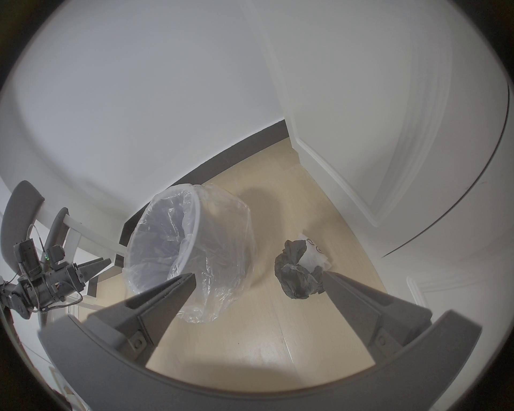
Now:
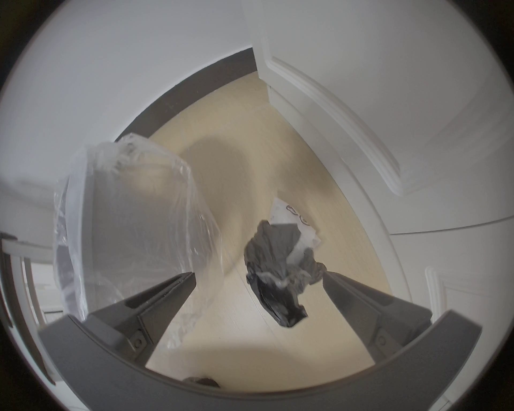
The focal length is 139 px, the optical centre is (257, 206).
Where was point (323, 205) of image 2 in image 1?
[336, 241]
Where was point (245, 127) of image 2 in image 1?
[282, 182]
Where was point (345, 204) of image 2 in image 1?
[354, 240]
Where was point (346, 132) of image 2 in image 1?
[342, 189]
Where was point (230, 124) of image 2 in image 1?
[271, 179]
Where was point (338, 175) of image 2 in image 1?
[347, 218]
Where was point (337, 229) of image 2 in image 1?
[347, 260]
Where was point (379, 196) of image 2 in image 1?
[368, 230]
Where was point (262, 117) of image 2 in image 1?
[294, 175]
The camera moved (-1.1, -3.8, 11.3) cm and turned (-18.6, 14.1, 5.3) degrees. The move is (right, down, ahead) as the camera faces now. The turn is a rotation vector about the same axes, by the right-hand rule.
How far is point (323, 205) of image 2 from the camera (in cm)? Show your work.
In image 1: (336, 241)
Lens distortion: too large to triangulate
Estimated depth ~ 26.0 cm
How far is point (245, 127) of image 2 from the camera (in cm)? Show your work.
In image 1: (282, 182)
Lens distortion: too large to triangulate
Estimated depth ~ 32.9 cm
